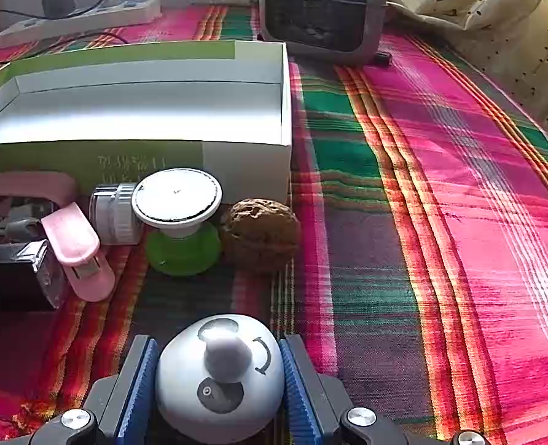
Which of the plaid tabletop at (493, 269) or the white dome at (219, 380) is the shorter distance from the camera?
white dome
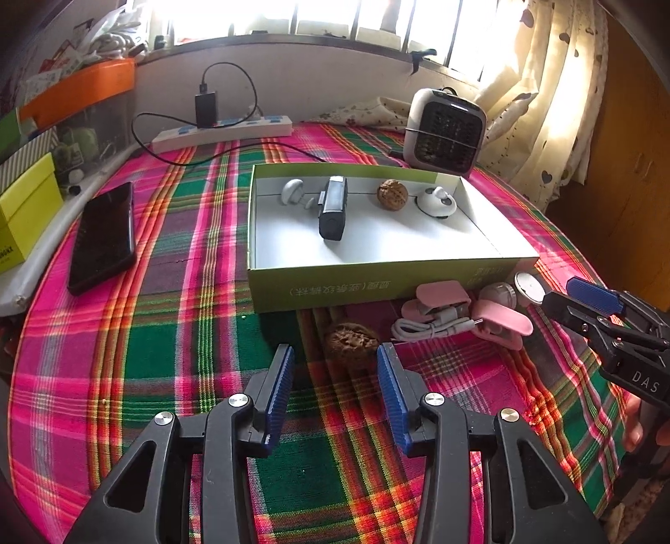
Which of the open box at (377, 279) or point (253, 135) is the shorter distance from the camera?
open box at (377, 279)
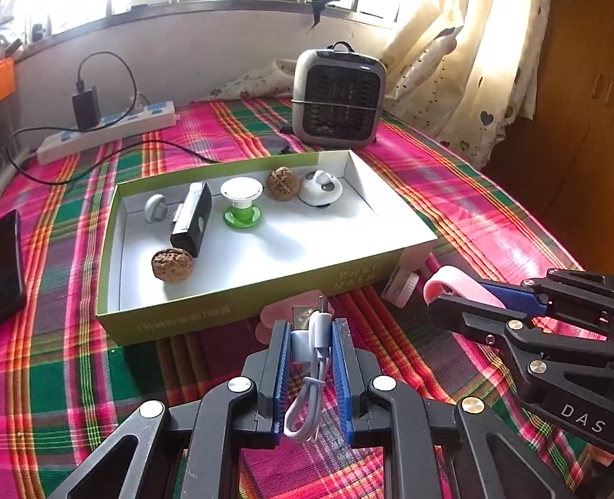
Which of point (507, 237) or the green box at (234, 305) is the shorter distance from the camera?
green box at (234, 305)
